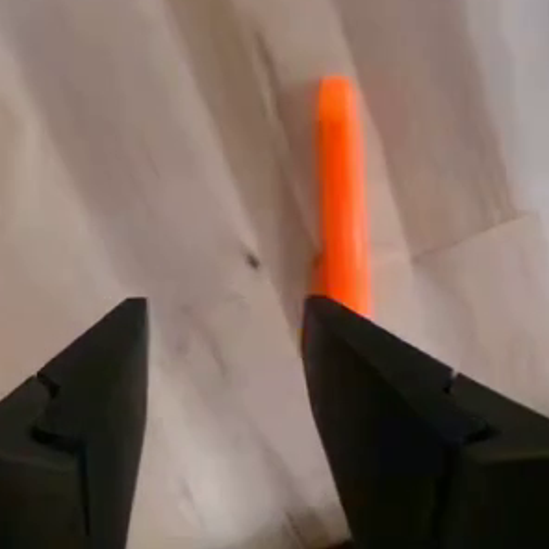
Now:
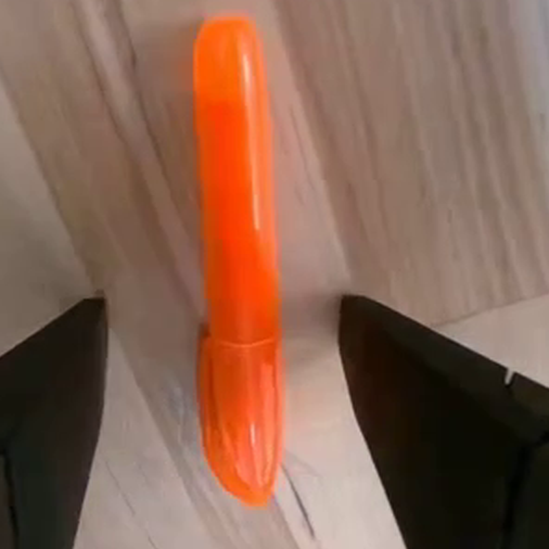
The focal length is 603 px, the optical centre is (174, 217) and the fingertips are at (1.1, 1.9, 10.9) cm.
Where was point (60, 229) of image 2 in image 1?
[238, 204]
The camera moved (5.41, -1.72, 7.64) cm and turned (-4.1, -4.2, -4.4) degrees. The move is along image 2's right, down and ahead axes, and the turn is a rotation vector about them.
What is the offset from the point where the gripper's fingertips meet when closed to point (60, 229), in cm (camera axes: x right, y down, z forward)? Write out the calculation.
Same point in image 1: (238, 204)
Lens distortion: small
Without the rotation = (238, 204) rotated by (4.1, 4.2, 4.4) degrees = (286, 167)
Parallax in x = 286 - 60 = 226 px
Pixels from centre = 286 - 174 = 112 px
Depth = (focal length × move right - pixels from centre × move ahead) / parallax = (603 × 5.41 - 112 × 7.64) / 226 = (3262.23 - 855.68) / 226 = 2406.55 / 226 = 10.6 cm
Right of the camera = (x - centre x) × depth / focal length = (60 - 174) × 10.6 / 603 = -2.0 cm
Down from the camera = (y - centre y) × depth / focal length = (229 - 217) × 10.6 / 603 = 0.2 cm
Offset = (right, down, depth) - fingertips = (-2.0, 0.2, 10.6) - (1.1, 1.9, 10.9) = (-3.1, -1.7, -0.3) cm
Between the fingers? maybe
